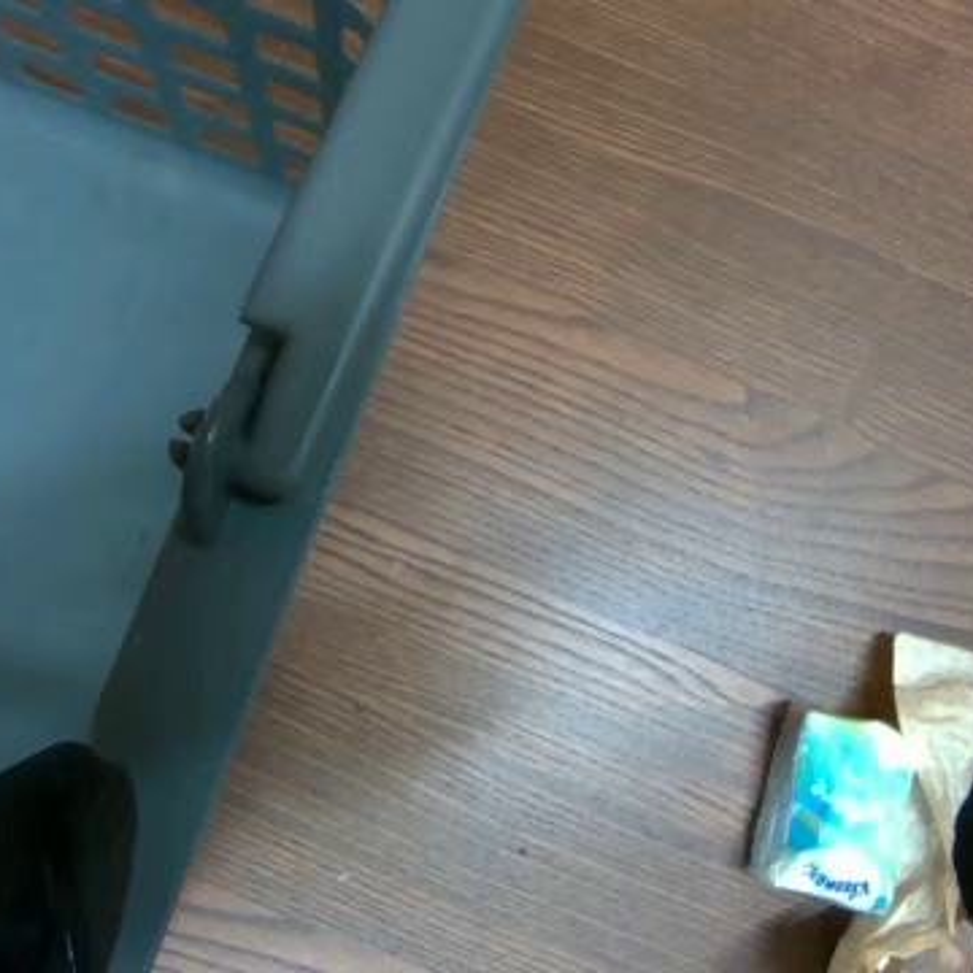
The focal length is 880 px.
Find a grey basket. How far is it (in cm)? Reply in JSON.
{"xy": [1, 187], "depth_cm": 34.8}
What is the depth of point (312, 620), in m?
0.369
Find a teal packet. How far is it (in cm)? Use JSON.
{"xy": [836, 798], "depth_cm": 35.2}
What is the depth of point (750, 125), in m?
0.424
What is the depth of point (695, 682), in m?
0.384
